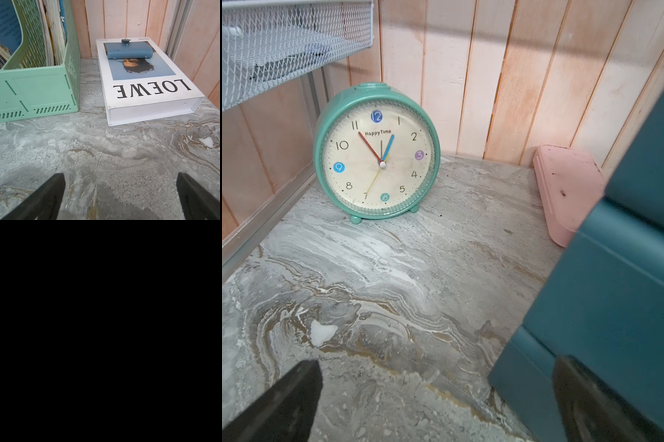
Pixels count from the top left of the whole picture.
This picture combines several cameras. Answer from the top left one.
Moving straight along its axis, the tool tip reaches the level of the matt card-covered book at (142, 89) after 15.3 centimetres.
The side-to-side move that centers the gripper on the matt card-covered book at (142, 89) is 3.7 centimetres to the right.
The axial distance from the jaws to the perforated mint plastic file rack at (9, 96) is 11.4 centimetres.
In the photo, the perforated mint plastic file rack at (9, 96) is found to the left of the gripper.
